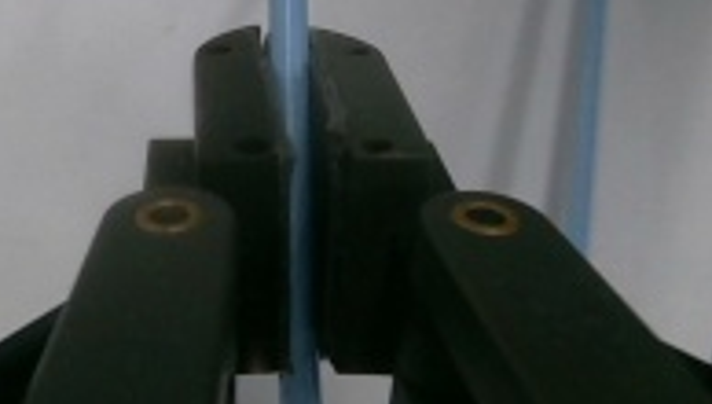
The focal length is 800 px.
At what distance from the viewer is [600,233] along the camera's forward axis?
0.552 ft

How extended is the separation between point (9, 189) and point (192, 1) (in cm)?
5.3

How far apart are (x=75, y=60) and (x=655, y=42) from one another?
0.427ft

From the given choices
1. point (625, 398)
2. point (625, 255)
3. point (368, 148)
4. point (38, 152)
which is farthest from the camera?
point (625, 255)

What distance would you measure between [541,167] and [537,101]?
0.050 ft

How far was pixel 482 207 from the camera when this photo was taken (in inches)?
3.18

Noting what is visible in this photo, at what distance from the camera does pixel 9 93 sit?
13.7 cm

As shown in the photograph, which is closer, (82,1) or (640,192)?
(82,1)

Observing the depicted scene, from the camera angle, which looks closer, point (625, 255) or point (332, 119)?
point (332, 119)

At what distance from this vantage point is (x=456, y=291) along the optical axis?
0.230ft

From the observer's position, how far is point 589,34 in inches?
7.35

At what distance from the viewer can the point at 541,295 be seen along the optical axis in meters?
0.07

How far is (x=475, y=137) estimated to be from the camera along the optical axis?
6.56 inches

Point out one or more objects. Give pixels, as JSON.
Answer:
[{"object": "thin blue wire", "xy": [288, 9]}]

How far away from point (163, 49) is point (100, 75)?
0.01 meters

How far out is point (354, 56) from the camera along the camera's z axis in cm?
10.4

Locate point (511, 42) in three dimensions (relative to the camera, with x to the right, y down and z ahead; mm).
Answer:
(33, -35, 179)

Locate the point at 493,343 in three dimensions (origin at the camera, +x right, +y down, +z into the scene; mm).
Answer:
(10, 11, 64)
